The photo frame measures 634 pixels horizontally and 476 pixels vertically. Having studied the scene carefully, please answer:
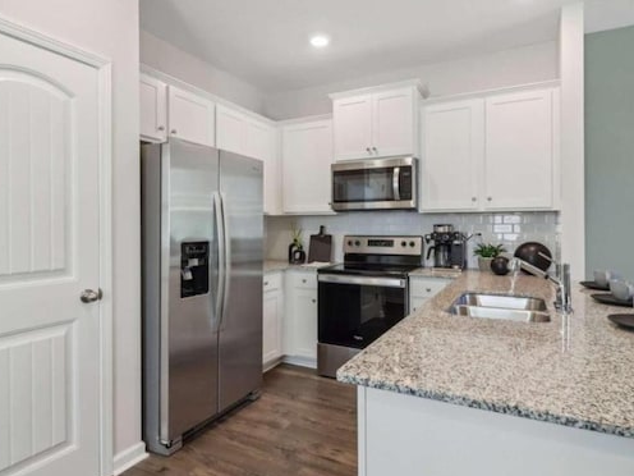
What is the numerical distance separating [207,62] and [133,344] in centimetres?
262

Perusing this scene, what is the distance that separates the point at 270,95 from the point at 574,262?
332 centimetres

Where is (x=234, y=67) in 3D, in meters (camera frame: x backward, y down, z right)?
(-3.79, -1.57, -0.76)

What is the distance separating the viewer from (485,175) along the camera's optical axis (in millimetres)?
3325

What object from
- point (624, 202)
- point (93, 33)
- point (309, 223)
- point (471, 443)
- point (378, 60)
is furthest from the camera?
point (309, 223)

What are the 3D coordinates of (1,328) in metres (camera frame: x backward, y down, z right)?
(-1.63, 0.36, -1.27)

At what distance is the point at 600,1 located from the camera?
2.70 m

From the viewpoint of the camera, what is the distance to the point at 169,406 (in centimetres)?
225

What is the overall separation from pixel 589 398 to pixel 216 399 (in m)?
2.25

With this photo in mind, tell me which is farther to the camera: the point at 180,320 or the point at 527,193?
the point at 527,193

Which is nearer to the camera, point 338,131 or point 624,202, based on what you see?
point 624,202

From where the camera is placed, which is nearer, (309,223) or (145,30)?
(145,30)

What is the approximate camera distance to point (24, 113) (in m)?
1.70

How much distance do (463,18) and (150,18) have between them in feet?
7.20

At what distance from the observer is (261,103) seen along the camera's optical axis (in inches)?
177

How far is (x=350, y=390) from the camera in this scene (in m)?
3.18

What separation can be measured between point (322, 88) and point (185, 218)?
253cm

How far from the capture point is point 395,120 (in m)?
3.47

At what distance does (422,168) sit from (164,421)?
2.69 metres

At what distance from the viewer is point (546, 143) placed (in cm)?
311

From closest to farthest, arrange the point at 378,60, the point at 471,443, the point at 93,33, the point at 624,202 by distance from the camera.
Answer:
the point at 471,443 → the point at 93,33 → the point at 624,202 → the point at 378,60

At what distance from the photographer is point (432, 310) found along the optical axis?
5.48ft

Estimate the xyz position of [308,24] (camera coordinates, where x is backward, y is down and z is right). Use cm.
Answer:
(-297, -153, -6)
